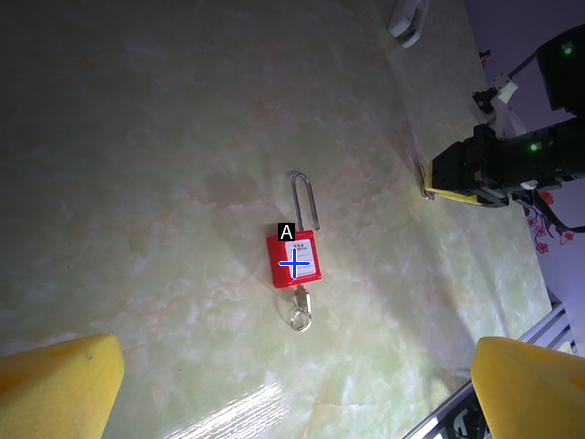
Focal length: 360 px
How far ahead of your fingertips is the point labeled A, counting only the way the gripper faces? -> 17.7 cm
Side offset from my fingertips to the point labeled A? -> 0.3 cm to the left
